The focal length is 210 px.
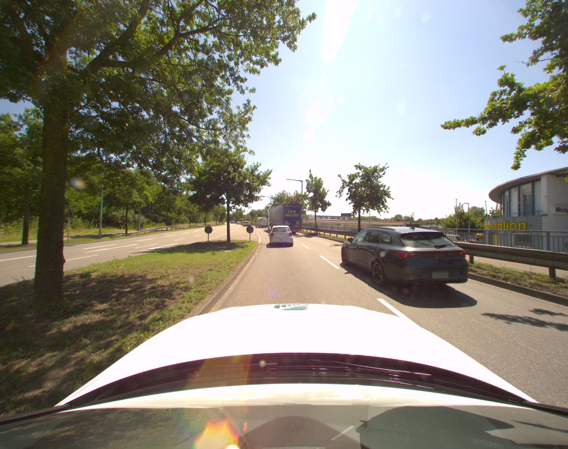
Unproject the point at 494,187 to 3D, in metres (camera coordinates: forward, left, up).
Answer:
(19.13, -19.29, 3.34)

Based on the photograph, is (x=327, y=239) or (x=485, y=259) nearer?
(x=485, y=259)

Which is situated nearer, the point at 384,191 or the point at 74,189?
the point at 74,189

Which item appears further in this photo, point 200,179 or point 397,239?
point 200,179

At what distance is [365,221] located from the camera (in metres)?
61.2

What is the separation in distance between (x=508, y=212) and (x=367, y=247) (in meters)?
22.5

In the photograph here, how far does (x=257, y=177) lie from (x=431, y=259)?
45.1ft

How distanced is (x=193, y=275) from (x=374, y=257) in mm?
4950

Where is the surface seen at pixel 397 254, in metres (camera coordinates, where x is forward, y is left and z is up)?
(4.58, -2.46, -0.63)

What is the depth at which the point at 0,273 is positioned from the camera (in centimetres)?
750

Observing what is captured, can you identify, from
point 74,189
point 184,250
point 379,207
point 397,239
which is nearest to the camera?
point 397,239

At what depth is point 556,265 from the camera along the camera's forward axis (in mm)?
4396

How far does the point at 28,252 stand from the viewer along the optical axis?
1395 centimetres

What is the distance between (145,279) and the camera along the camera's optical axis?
5711mm

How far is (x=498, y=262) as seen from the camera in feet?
25.2

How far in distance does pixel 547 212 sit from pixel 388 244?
60.7ft

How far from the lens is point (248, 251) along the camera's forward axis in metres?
10.5

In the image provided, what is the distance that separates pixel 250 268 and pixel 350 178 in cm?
1290

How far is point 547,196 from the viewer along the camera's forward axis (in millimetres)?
14518

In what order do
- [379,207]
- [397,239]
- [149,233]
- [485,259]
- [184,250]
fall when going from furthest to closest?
[149,233]
[379,207]
[184,250]
[485,259]
[397,239]

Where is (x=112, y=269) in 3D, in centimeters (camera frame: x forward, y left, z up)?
(661, 519, -136)

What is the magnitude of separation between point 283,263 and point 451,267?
553 cm

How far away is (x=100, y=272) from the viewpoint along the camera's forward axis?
253 inches
